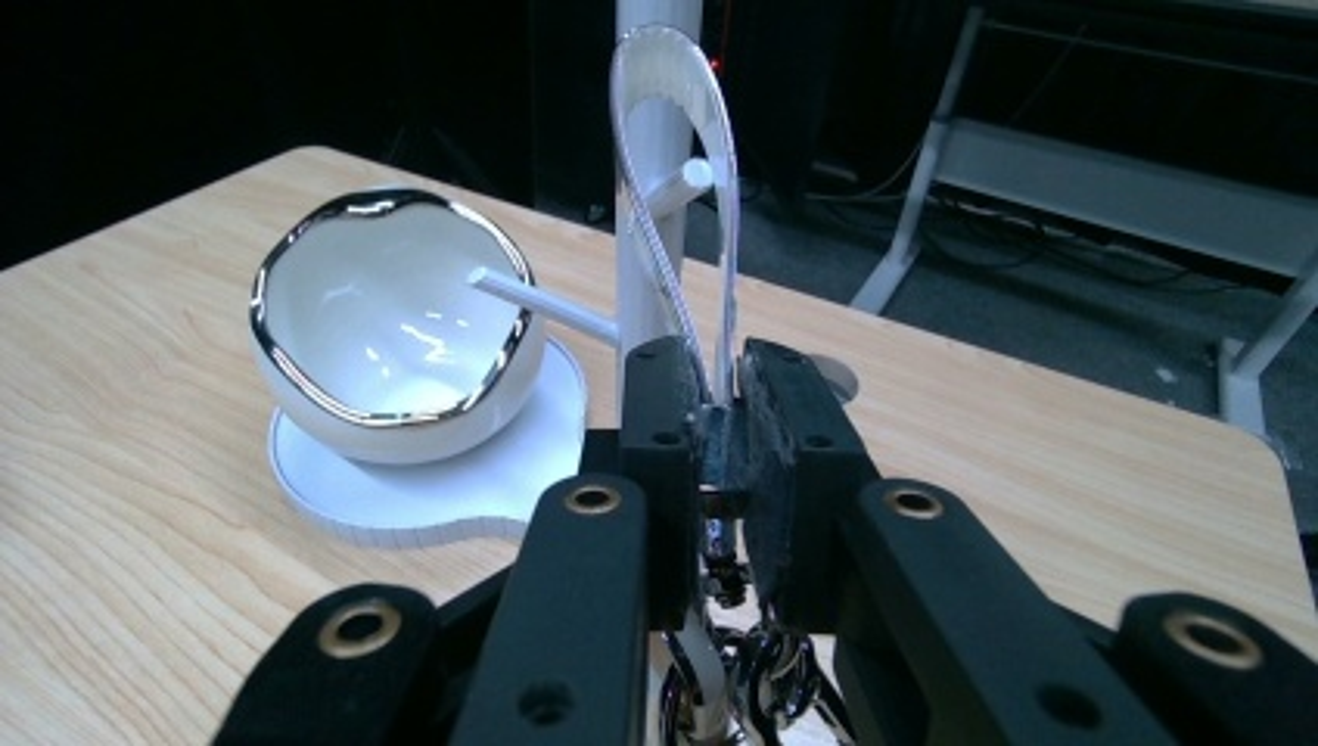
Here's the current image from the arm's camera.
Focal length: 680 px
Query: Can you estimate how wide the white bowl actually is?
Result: 12.5 centimeters
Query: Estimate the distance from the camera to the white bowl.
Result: 36.6 centimeters
